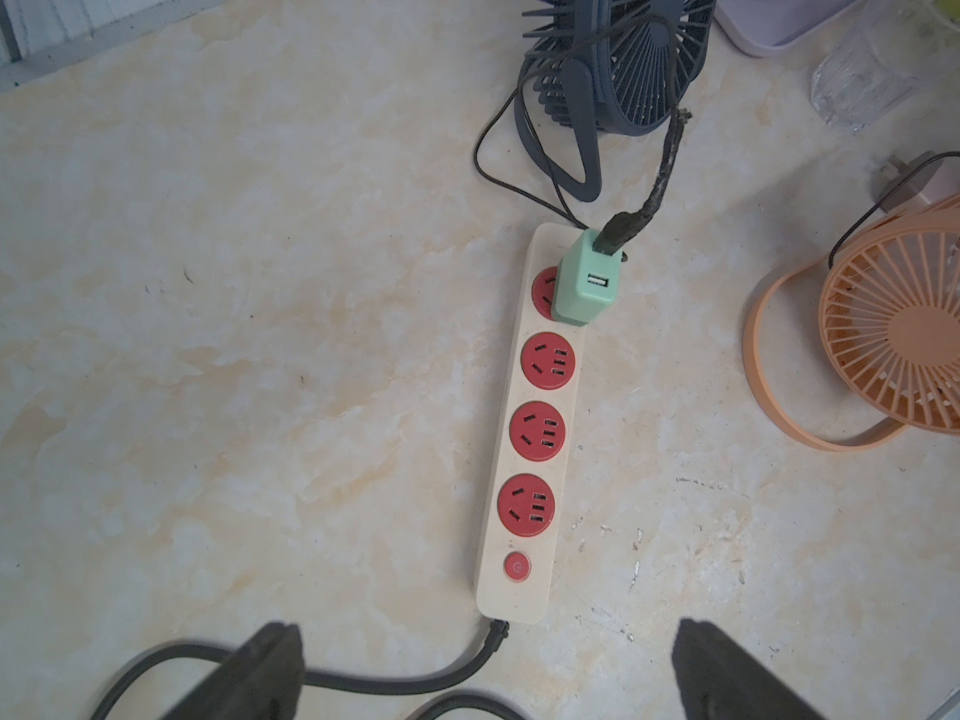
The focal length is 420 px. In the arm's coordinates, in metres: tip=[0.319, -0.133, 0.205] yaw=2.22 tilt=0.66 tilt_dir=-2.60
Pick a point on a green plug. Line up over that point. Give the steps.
Green plug: pixel (588, 271)
Going straight down, the gripper lands at: (452, 529)
Error right in the image ≈ 0.074 m
Error up in the image ≈ 0.141 m
Image right, in the arm's axes = (cos(yaw), sin(yaw)) = (cos(2.22), sin(2.22)) = (-0.605, 0.797)
Image up, in the arm's axes = (-sin(yaw), cos(yaw)) = (-0.797, -0.605)
Move = error right × image right + error up × image up = 0.074 × (-0.605, 0.797) + 0.141 × (-0.797, -0.605) = (-0.157, -0.026) m
New position = tip + move = (0.319, -0.133) + (-0.157, -0.026) = (0.162, -0.159) m
Length of the move = √((-0.157)² + (-0.026)²) = 0.159 m
Lined up already (within 0.02 m)? 0.159 ≥ 0.02, so no
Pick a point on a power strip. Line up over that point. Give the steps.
Power strip: pixel (534, 438)
Going straight down, the gripper lands at: (452, 529)
Error right in the image ≈ 0.052 m
Error up in the image ≈ 0.056 m
Image right, in the arm's axes = (cos(yaw), sin(yaw)) = (cos(2.22), sin(2.22)) = (-0.605, 0.797)
Image up, in the arm's axes = (-sin(yaw), cos(yaw)) = (-0.797, -0.605)
Move = error right × image right + error up × image up = 0.052 × (-0.605, 0.797) + 0.056 × (-0.797, -0.605) = (-0.076, 0.008) m
New position = tip + move = (0.319, -0.133) + (-0.076, 0.008) = (0.243, -0.125) m
Length of the move = √((-0.076)² + 0.008²) = 0.076 m
Lined up already (within 0.02 m)? 0.076 ≥ 0.02, so no
